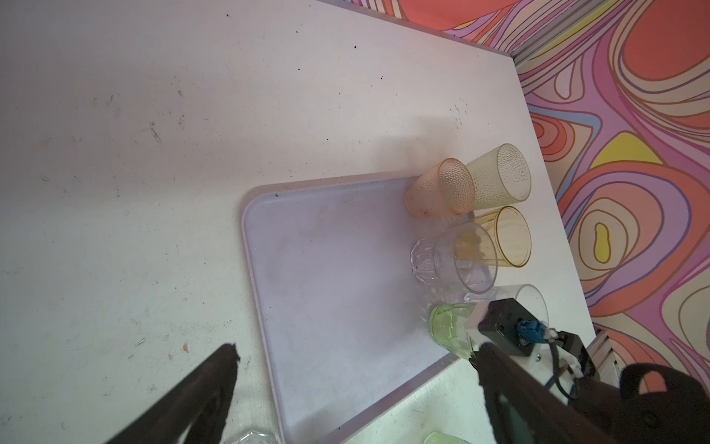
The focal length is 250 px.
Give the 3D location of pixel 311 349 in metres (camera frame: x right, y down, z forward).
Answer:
(-0.051, 0.139, 0.282)

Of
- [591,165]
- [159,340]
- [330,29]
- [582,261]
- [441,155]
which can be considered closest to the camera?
[159,340]

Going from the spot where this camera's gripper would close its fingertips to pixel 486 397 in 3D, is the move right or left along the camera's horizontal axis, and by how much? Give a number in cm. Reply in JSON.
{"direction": "right", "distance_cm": 4.6}

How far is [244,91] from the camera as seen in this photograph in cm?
30.2

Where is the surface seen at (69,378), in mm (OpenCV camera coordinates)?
(-226, 117, 194)

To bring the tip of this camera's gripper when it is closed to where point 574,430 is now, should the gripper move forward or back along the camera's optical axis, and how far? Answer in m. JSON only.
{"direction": "back", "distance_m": 0.038}

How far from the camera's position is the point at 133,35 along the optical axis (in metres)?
0.26

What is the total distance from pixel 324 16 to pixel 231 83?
0.19 meters

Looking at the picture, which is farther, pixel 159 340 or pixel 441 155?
pixel 441 155

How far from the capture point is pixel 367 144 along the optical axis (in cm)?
37.8

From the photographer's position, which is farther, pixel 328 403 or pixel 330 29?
pixel 330 29

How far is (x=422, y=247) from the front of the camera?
1.263 feet

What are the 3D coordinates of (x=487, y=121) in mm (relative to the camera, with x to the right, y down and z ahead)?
(291, -200, 551)

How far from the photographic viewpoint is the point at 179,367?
22.6cm

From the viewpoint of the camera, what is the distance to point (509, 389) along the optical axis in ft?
0.24

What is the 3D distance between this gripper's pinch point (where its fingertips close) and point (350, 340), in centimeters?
23.0

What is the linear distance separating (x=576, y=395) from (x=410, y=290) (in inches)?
7.65

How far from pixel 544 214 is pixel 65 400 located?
2.613 ft

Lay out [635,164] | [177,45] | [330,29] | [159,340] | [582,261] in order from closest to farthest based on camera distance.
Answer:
1. [159,340]
2. [177,45]
3. [330,29]
4. [635,164]
5. [582,261]

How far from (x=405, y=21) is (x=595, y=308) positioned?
31.59 inches

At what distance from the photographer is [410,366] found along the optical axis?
13.34 inches

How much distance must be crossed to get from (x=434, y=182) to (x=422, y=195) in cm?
2.7

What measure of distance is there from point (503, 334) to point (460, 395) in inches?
9.98

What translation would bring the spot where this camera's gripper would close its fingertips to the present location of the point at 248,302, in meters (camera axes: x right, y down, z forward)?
(-0.114, 0.032, 0.168)

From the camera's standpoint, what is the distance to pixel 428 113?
1.509 feet

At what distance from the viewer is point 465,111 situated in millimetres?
516

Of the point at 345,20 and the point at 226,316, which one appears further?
the point at 345,20
